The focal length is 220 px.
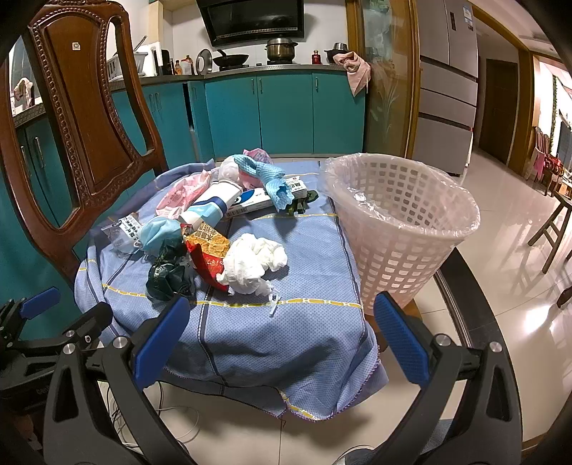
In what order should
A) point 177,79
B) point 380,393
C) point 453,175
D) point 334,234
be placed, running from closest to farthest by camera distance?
point 334,234
point 380,393
point 177,79
point 453,175

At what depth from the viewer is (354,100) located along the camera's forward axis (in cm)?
140.3

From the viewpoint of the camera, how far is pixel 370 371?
0.173 meters

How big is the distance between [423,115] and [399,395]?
174.9cm

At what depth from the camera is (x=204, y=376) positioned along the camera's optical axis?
0.220 m

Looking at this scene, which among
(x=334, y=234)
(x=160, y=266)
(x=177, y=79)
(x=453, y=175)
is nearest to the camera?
(x=160, y=266)

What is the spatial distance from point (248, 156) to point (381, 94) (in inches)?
52.06

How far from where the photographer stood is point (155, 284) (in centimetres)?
19.5

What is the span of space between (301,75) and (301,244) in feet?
5.135

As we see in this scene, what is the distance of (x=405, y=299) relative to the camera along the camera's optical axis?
1.135ft

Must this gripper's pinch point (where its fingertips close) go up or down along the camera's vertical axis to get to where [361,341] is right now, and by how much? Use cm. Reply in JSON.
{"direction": "down", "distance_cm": 6.9}

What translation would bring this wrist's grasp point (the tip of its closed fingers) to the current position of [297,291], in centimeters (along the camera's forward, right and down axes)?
(8.5, 1.4, 2.3)

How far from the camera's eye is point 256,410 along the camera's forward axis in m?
0.421

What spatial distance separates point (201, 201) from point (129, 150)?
0.254 m

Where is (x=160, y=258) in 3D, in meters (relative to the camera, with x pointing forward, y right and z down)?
(0.216, -0.135, 0.028)

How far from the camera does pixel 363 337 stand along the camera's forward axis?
186mm

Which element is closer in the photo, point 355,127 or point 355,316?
point 355,316

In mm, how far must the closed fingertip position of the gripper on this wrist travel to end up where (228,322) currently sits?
102

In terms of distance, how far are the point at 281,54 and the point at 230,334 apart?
6.264ft

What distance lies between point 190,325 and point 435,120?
1933mm

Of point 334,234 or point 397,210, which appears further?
point 397,210

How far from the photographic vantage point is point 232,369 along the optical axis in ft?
0.661

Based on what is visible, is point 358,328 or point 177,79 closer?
point 358,328

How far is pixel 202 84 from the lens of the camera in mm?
1309

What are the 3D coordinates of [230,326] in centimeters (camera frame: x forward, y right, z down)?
(19.4, -5.0, 9.1)

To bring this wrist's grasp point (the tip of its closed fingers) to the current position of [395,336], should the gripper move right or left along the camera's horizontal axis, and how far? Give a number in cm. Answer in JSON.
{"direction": "right", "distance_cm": 5.0}

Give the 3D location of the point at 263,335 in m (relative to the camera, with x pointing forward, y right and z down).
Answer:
(0.189, -0.018, 0.096)
